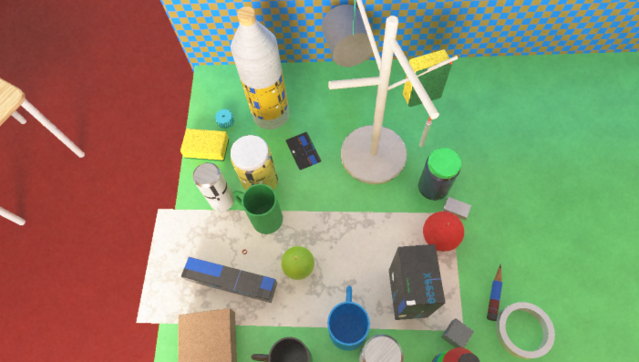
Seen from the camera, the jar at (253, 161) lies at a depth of 33.5in.
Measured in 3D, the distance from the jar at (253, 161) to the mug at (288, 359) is 14.7in.
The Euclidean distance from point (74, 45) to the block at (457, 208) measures 89.5in.
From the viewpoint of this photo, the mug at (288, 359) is 32.4in away.
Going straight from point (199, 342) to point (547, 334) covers 24.9in.
